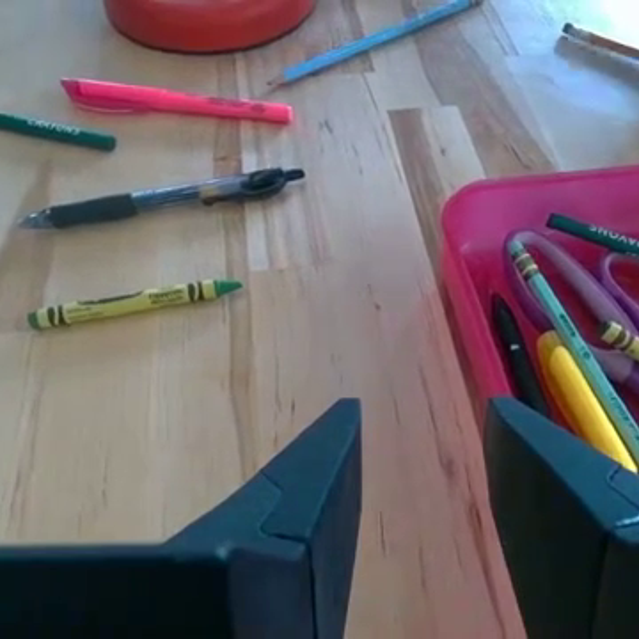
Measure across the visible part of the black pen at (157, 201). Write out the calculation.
Real size ≈ 14.3 cm
Opposite edges: (20, 224), (303, 177)
Apparent size = √((303 − 20)² + (224 − 177)²) = 287 px
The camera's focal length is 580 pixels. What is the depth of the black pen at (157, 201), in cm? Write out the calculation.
Distance = focal length × real size ÷ apparent size = 580 × 14.3 ÷ 287 = 28.9 cm
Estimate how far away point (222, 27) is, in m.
0.360
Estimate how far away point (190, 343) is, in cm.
25.0
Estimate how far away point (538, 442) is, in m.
0.081
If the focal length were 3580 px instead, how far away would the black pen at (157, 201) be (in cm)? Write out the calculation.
Distance = focal length × real size ÷ apparent size = 3580 × 14.3 ÷ 287 = 178.4 cm
